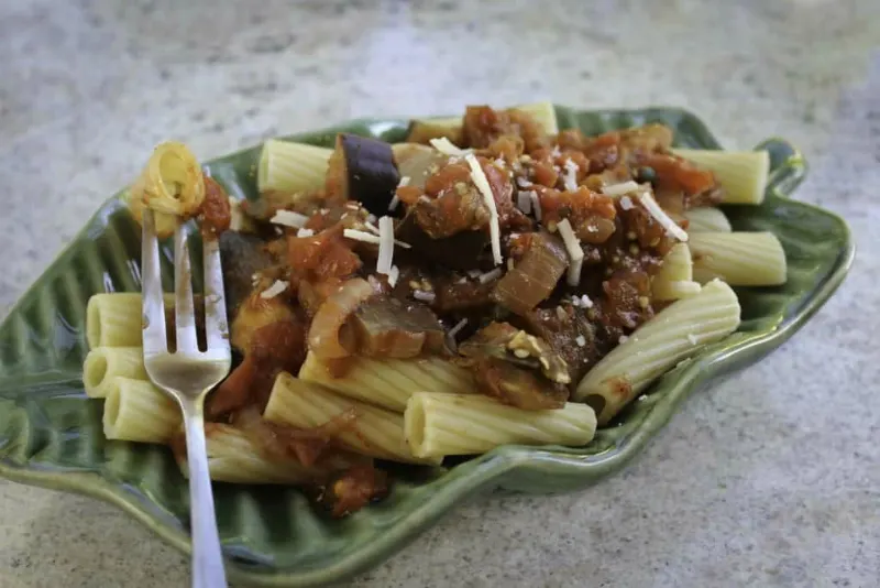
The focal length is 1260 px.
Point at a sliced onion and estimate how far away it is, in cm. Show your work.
Pixel: (337, 318)
Endpoints: (316, 355), (359, 278)
Size in the image = √((359 - 316)² + (355 - 278)²) = 88 px
Physical size ≈ 2.1 cm
Depth = focal length × physical size / size in the image = 1260 × 2.1 / 88 = 30.1 cm
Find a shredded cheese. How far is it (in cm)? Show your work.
Pixel: (490, 205)
Endpoints: (472, 153), (499, 264)
Size in the image = √((499 - 472)² + (264 - 153)²) = 114 px
Physical size ≈ 2.8 cm
Depth = focal length × physical size / size in the image = 1260 × 2.8 / 114 = 30.9 cm
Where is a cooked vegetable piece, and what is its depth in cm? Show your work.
Pixel: (516, 368)
Endpoints: (468, 339), (568, 396)
Size in the image = √((568 - 468)² + (396 - 339)²) = 115 px
Physical size ≈ 2.6 cm
Depth = focal length × physical size / size in the image = 1260 × 2.6 / 115 = 28.5 cm
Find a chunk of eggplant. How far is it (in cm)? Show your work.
Pixel: (362, 173)
Endpoints: (338, 134), (386, 213)
Size in the image = √((386 - 338)² + (213 - 134)²) = 92 px
Physical size ≈ 2.4 cm
Depth = focal length × physical size / size in the image = 1260 × 2.4 / 92 = 32.9 cm
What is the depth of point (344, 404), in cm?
30.0
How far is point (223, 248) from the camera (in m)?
0.334
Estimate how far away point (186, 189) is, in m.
0.328
